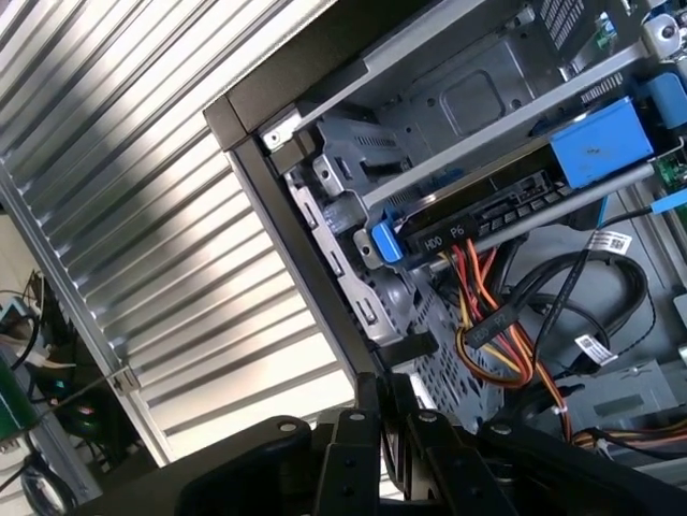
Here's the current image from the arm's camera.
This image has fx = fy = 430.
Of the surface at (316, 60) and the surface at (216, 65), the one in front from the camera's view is the surface at (316, 60).
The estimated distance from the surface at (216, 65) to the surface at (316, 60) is two hundred forty-three millimetres.
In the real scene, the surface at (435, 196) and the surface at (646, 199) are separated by one hundred eighty-seven millimetres, point to point.
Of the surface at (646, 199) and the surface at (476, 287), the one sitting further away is the surface at (646, 199).
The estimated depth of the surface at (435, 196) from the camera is one hundred seventy-three millimetres.
